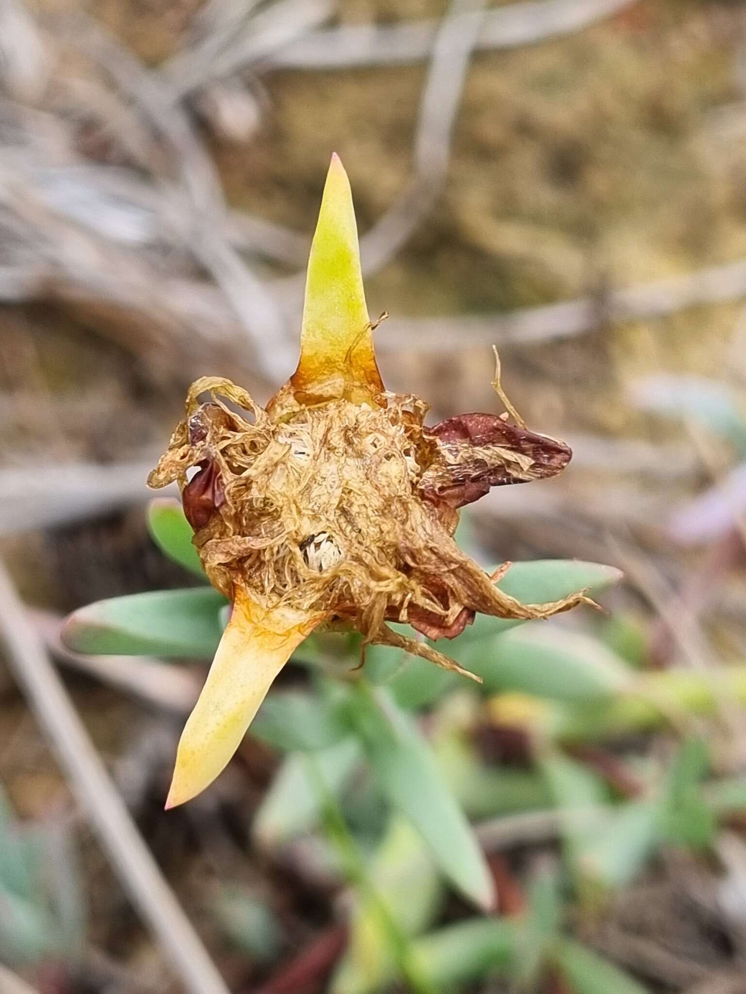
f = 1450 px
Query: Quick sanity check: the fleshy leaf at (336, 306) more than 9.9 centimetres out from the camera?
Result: no
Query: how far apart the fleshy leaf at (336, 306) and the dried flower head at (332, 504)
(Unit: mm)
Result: 11 millimetres
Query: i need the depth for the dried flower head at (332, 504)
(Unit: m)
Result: 0.078 metres
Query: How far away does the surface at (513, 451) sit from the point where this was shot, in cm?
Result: 7.7 centimetres
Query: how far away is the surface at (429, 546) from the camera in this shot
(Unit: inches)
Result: 3.0 inches
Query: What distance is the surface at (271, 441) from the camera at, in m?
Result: 0.080 metres
